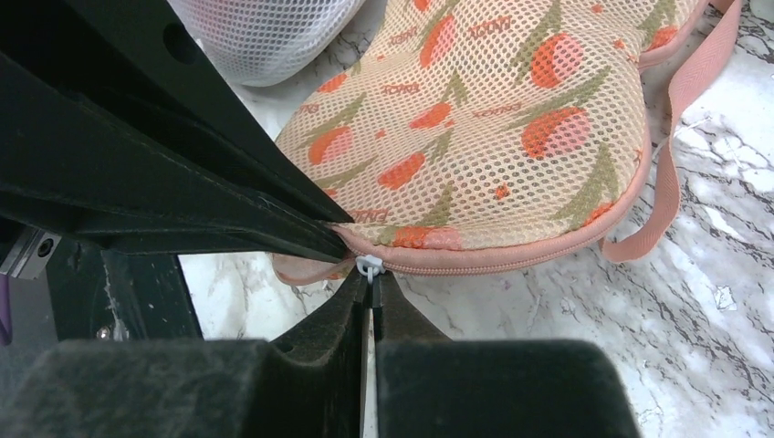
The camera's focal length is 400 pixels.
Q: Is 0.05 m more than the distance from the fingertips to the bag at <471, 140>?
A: Nope
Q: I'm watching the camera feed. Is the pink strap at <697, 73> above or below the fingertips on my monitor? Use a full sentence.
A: The pink strap at <697, 73> appears above the fingertips in the picture.
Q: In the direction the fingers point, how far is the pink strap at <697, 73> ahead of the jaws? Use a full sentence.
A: The approach depth from the fingertips to the pink strap at <697, 73> is about 0.108 m.
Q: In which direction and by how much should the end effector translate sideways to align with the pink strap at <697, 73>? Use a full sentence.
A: The sideways correction needed to align the end effector with the pink strap at <697, 73> is 0.170 m right.
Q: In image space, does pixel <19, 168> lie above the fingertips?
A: Yep.
